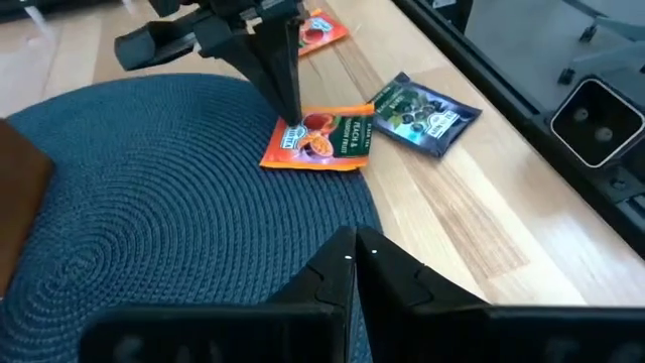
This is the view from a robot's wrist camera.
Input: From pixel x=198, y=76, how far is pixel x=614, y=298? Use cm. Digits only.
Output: 34.7
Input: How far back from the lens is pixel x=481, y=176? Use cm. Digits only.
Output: 22.0
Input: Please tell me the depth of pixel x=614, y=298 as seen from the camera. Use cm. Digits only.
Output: 17.0
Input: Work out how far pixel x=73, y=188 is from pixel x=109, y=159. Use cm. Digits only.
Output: 3.2
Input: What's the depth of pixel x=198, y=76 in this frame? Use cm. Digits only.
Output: 30.8
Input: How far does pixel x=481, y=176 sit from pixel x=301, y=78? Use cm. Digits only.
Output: 17.4
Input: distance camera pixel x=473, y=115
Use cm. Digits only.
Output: 24.8
